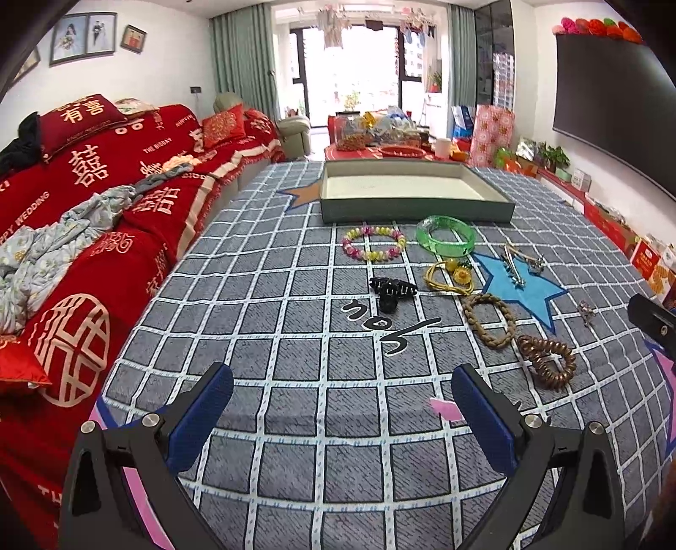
Q1. Tell me the distance from the camera to the empty grey-green tray @ (414,207).
a) 7.1 cm
b) 15.0 cm
c) 32.1 cm
A1. c

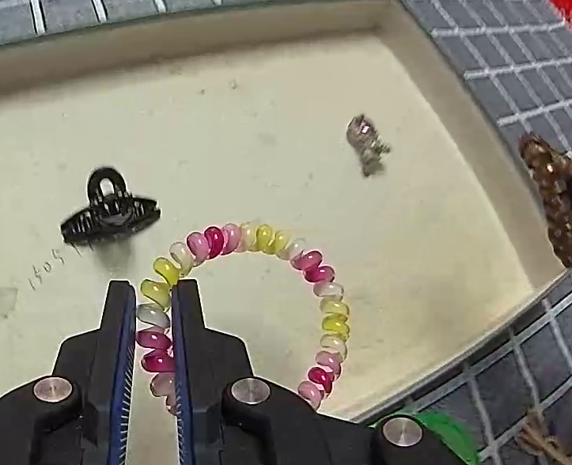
Q2. Tell me the distance from the camera to the shallow cream tray @ (174,40).
a) 14.9 cm
b) 24.4 cm
c) 39.9 cm
d) 65.4 cm
A2. b

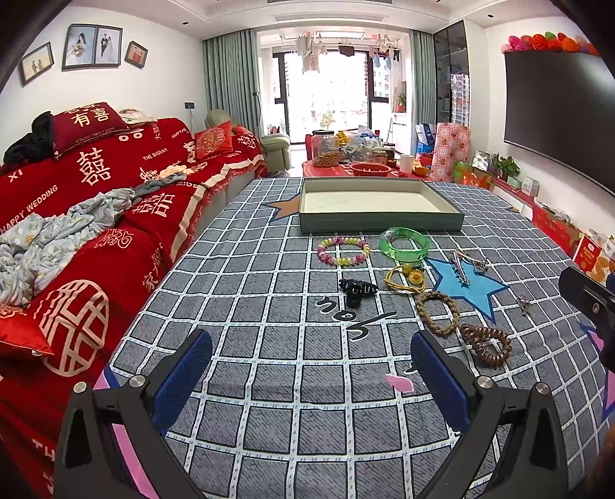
Q3. Tell me the distance from the camera to the flower charm @ (416,278).
a) 102.6 cm
b) 13.3 cm
c) 26.3 cm
d) 51.9 cm
A3. c

